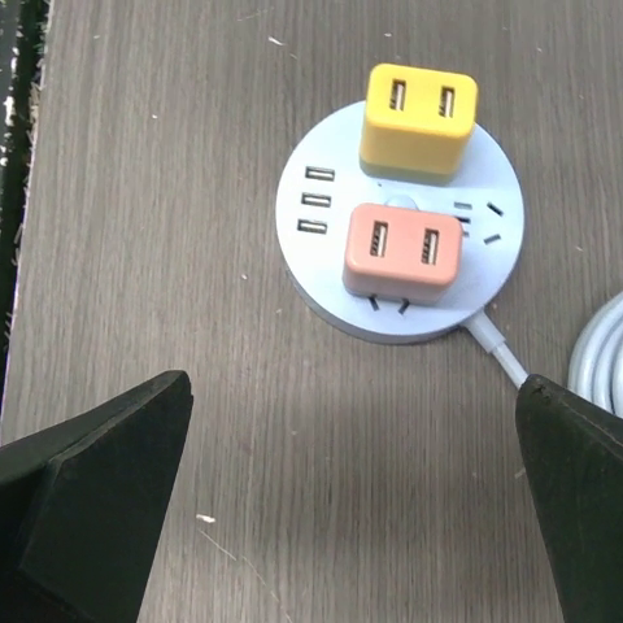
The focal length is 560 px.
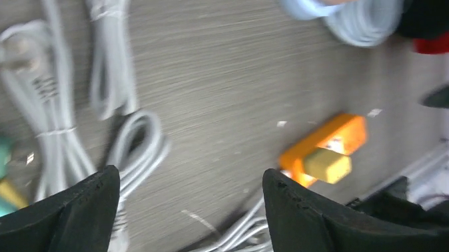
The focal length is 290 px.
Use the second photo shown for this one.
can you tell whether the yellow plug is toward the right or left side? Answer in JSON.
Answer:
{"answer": "right"}
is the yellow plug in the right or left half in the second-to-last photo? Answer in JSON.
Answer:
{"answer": "right"}
